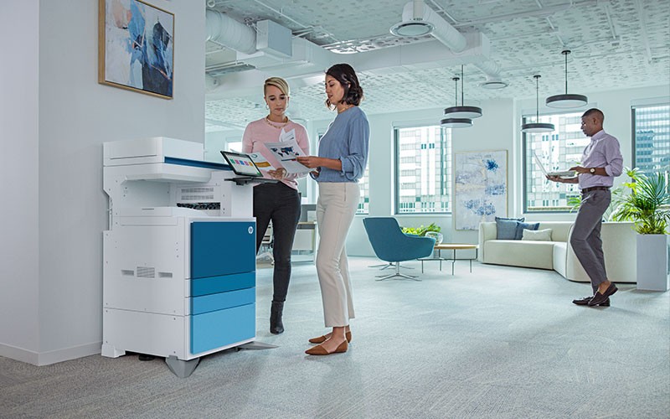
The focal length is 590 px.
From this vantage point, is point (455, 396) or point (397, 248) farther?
point (397, 248)

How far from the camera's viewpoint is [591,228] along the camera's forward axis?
530 centimetres

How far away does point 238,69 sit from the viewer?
9.62 meters

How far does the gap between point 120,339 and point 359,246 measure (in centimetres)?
1010

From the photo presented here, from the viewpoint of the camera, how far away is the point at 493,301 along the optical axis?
563 cm

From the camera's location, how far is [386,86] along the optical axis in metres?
10.3

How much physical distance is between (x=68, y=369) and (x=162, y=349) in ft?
1.60

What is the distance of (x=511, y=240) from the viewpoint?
400 inches

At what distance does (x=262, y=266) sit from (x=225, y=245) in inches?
248

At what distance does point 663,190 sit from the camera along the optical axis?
712 cm

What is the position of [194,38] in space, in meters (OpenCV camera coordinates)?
(-0.96, -1.17, 4.04)

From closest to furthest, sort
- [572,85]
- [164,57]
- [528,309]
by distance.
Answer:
[164,57] < [528,309] < [572,85]

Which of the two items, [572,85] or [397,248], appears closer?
[397,248]

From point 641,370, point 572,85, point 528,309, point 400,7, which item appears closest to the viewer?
point 641,370

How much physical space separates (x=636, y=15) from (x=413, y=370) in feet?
19.2

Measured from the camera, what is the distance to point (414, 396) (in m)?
2.53

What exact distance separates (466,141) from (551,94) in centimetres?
181

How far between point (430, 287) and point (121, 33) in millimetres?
4446

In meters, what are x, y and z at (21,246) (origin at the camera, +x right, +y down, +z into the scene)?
(-1.71, 0.20, 3.21)

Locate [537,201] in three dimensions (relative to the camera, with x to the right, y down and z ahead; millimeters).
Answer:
(3986, -157, 11633)

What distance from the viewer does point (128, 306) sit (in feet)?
10.4

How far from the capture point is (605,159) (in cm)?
528
